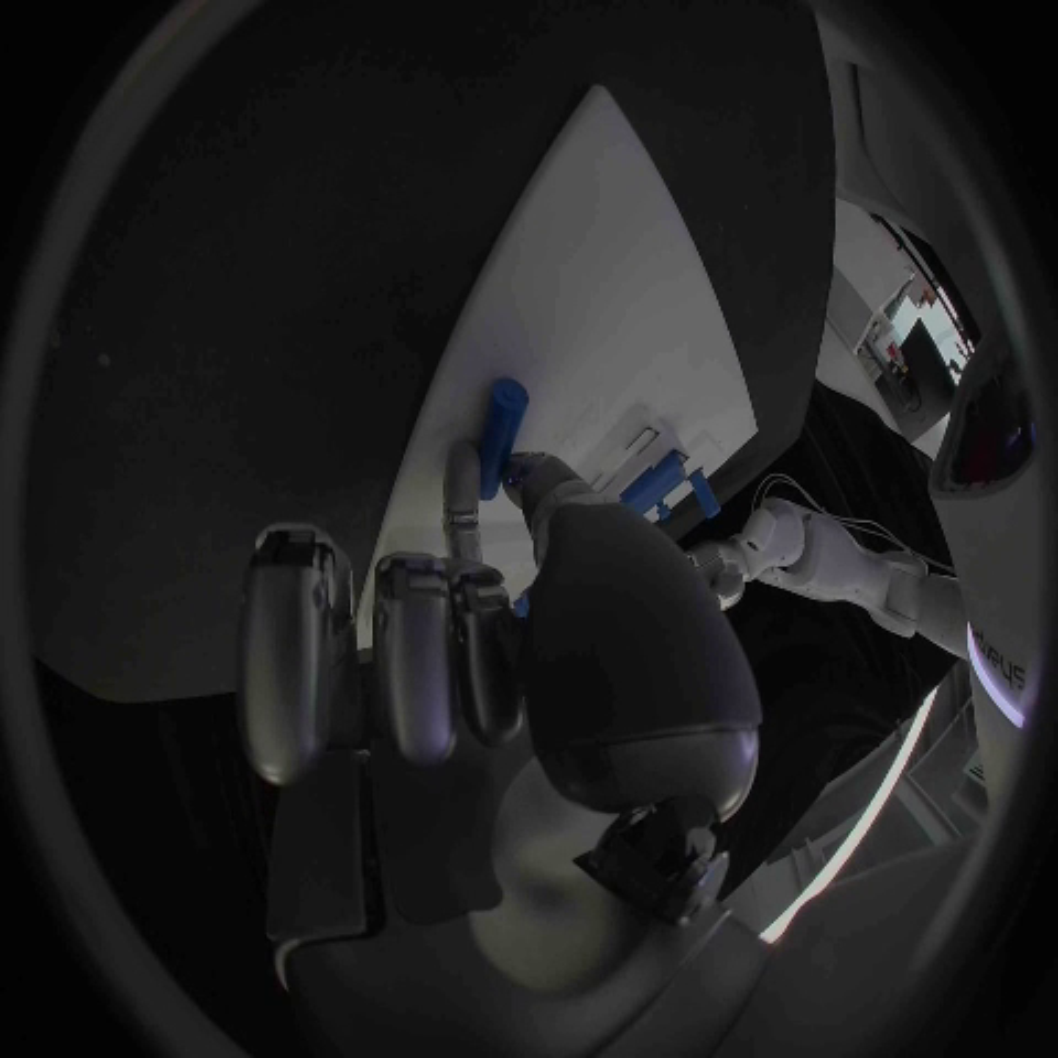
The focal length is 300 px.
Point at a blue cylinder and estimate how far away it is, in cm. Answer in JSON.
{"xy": [508, 402], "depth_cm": 10.6}
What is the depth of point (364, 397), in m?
0.094
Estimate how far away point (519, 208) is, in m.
0.064
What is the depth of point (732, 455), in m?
0.346
